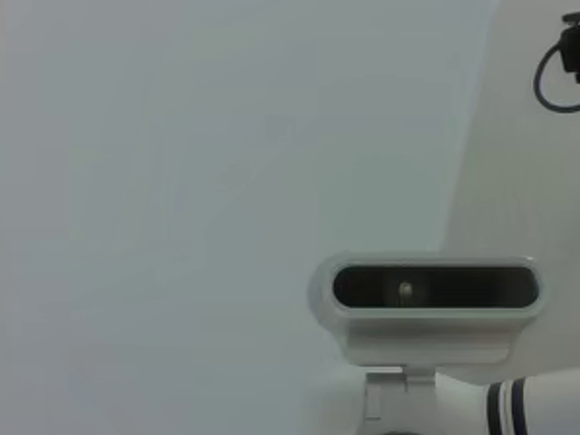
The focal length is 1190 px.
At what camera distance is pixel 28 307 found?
0.935 m

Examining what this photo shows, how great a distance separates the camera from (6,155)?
37.34 inches

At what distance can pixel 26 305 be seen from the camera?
36.82 inches

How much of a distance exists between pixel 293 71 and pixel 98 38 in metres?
0.159

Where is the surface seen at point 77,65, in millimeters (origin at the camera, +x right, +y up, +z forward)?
(-170, 122, 953)

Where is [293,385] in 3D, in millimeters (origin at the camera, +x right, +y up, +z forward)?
(3, -130, 916)

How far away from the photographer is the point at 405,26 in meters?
0.942

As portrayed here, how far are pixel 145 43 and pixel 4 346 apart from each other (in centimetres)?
26.3

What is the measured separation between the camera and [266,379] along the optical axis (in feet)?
3.016

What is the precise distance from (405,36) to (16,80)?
31.2cm

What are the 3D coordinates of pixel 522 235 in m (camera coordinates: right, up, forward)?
(0.382, -0.029, 1.953)

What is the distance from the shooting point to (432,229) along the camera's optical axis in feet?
3.052

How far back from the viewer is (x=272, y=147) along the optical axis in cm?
93.8

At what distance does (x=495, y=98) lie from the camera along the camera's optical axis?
1979 mm

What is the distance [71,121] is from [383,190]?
25.4 centimetres

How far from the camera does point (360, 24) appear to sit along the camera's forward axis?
0.944 meters

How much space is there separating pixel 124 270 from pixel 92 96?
5.57 inches
